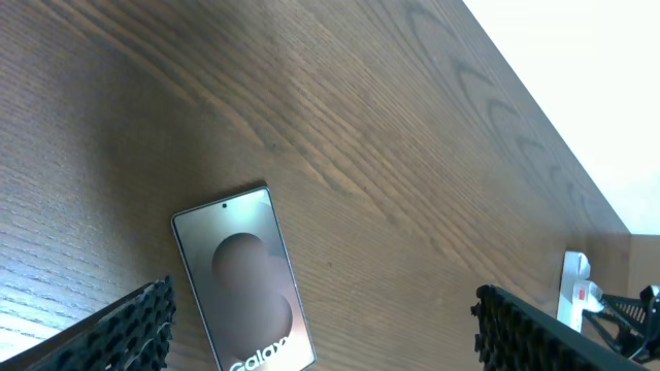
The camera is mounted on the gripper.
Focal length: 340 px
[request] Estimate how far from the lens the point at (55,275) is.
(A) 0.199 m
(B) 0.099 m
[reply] A
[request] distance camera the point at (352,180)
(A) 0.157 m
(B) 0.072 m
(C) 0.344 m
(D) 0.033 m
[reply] C
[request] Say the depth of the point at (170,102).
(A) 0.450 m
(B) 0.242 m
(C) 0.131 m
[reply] B
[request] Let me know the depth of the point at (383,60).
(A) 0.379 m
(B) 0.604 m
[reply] A
